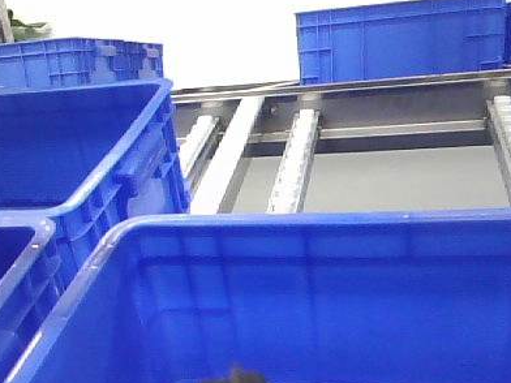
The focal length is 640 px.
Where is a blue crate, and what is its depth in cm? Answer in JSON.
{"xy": [441, 35], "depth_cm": 134.6}
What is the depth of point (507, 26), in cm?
160.2
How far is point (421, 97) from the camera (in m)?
1.046
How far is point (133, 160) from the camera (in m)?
0.628
